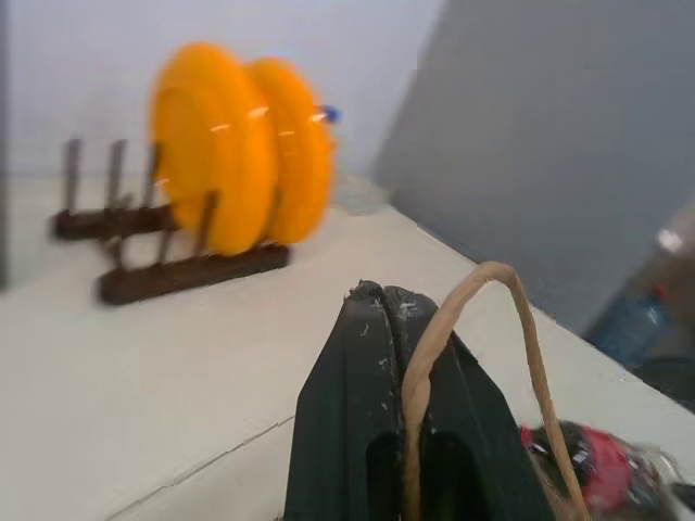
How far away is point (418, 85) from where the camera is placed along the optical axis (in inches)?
33.00

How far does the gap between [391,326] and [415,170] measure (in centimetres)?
83.3

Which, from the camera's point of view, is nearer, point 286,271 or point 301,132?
point 301,132

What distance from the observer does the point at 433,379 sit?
0.064 metres

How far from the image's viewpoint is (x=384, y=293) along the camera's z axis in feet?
0.287

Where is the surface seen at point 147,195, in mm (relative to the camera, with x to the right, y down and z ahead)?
(-210, -69, 447)

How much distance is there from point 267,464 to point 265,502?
26 millimetres

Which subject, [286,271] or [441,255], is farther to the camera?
[441,255]

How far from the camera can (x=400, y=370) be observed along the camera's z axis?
0.219 ft

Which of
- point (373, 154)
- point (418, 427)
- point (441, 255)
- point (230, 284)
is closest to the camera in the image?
point (418, 427)

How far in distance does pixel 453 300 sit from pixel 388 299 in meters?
0.012

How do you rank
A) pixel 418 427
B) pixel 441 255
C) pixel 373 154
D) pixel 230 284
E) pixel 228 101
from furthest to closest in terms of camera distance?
1. pixel 373 154
2. pixel 441 255
3. pixel 230 284
4. pixel 228 101
5. pixel 418 427

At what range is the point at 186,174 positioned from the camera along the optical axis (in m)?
0.399

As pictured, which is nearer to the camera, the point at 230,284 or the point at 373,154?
the point at 230,284

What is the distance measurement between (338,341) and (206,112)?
32.4cm

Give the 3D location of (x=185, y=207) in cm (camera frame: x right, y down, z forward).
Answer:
(-16.0, -5.3, 42.2)

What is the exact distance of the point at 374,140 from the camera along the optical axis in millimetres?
881

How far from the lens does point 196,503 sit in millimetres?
247

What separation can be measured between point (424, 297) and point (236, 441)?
25.2 cm

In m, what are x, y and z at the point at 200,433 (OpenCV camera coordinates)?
(-0.099, 0.114, 0.285)

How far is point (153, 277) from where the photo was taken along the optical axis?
0.371 m

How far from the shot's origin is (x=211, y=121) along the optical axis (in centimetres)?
34.5

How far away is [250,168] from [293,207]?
0.264 ft
